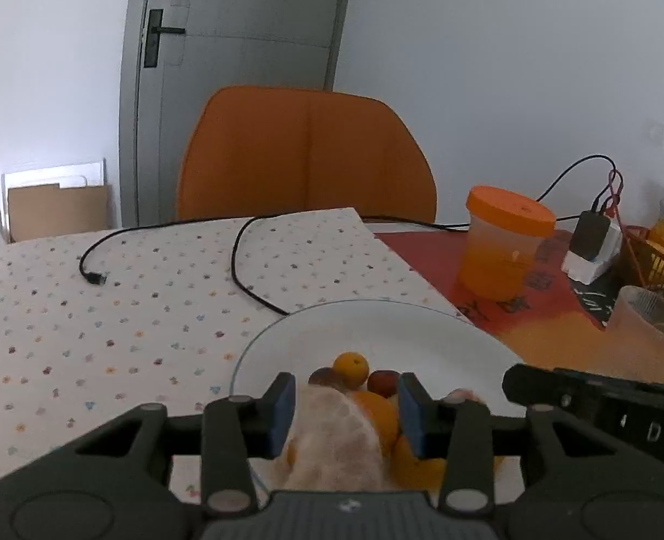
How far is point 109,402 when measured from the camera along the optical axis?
8.93 inches

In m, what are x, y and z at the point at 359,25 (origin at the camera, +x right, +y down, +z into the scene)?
(0.099, -0.973, 1.406)

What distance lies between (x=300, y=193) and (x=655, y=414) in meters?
0.68

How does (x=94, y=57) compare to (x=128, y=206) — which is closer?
(x=94, y=57)

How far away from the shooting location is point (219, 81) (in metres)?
1.44

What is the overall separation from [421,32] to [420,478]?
128.3 cm

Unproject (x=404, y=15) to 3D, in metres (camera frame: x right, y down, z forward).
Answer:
(0.234, -0.859, 1.159)

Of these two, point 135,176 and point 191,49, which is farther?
point 135,176

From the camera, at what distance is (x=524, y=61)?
0.80 meters

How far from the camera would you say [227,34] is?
1.35 meters

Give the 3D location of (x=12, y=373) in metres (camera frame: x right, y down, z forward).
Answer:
(-0.237, 0.073, 0.224)

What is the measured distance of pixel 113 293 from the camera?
1.084 ft

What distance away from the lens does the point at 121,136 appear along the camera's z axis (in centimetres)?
136.5

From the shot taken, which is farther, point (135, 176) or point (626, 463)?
point (135, 176)

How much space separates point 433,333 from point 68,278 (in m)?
0.34

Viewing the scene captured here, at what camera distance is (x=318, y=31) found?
1.50 metres

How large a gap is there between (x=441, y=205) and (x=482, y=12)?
58.4 centimetres

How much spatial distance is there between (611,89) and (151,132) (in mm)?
1502

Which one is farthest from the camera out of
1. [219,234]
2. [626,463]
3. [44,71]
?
[44,71]

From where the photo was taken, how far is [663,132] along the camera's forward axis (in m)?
0.53

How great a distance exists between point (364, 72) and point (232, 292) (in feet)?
4.35

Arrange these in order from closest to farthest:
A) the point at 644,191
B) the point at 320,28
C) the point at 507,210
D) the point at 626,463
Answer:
the point at 626,463 → the point at 507,210 → the point at 644,191 → the point at 320,28

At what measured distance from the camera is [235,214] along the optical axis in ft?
2.08
